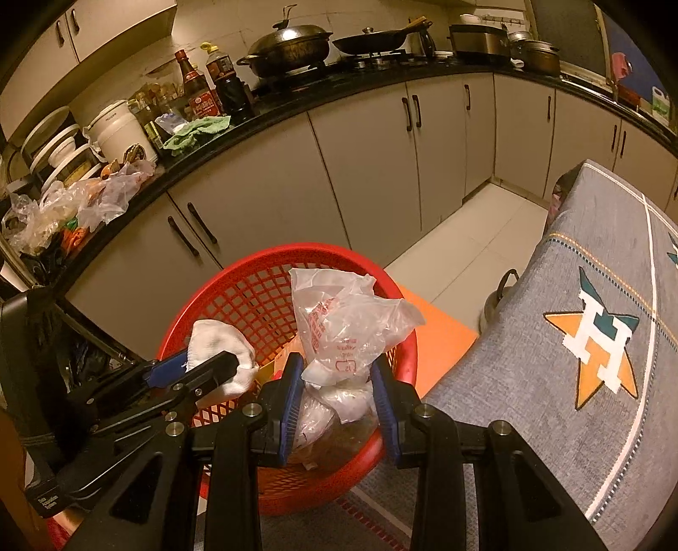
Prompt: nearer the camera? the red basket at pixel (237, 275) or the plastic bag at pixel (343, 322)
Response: the plastic bag

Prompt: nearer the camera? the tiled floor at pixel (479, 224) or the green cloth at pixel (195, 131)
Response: the green cloth

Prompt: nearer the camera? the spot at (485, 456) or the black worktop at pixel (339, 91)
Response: the spot at (485, 456)

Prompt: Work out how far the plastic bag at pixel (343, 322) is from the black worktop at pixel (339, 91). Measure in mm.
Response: 700 mm

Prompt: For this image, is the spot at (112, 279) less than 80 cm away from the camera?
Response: yep

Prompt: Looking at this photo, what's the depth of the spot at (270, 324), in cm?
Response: 27.7 cm

